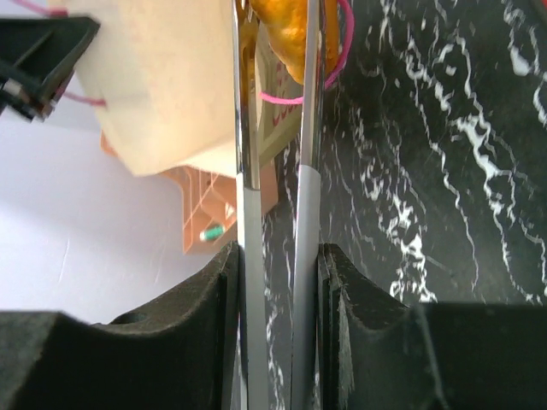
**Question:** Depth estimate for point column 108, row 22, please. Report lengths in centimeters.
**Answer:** 32.9

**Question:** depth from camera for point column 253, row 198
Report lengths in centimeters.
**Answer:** 13.9

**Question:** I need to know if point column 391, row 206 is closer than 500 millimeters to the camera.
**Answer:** yes

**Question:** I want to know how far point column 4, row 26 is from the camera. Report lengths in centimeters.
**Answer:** 30.3

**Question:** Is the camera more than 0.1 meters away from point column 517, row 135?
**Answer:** yes

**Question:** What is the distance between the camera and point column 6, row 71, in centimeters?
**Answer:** 28.8

